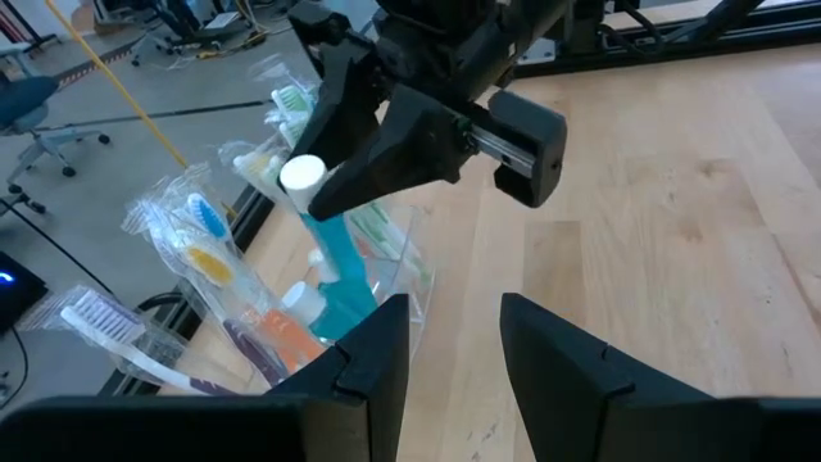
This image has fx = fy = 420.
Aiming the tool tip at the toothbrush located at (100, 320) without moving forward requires 15 centimetres to the left and 4 centimetres down.
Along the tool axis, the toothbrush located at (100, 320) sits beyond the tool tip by 6 centimetres.
